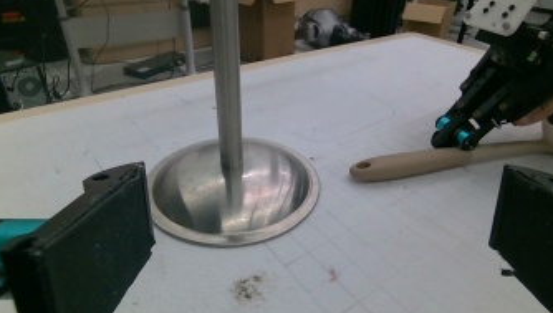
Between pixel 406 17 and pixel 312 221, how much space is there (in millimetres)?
2612

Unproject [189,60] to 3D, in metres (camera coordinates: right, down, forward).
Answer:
(-0.520, -0.575, 2.168)

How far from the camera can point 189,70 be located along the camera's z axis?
2186 millimetres

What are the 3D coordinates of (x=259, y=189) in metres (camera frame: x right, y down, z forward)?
(-0.015, 0.028, 0.302)

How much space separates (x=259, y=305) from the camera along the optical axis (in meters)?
0.22

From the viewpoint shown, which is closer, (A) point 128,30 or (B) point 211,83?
(B) point 211,83

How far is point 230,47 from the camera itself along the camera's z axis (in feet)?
0.83

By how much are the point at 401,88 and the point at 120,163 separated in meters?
0.38

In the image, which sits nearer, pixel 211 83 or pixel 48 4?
pixel 211 83

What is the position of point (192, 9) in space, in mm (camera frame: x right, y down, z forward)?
(-536, -945, 2316)

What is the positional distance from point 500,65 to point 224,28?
0.844 ft

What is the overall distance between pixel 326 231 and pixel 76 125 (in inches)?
12.14

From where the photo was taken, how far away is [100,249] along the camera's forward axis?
0.07 meters

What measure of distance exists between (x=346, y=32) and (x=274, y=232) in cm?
256.7

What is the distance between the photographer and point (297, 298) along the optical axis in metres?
0.22

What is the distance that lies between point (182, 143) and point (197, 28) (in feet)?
7.73

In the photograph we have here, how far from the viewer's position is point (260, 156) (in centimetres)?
34.5

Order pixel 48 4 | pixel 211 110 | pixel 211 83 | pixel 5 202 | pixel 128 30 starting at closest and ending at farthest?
pixel 5 202 → pixel 211 110 → pixel 211 83 → pixel 128 30 → pixel 48 4

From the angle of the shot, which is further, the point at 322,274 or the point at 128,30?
the point at 128,30

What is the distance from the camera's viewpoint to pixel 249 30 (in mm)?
2425

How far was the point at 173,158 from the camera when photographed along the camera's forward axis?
34.0cm

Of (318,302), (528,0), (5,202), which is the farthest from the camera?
(5,202)

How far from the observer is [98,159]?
34.7cm
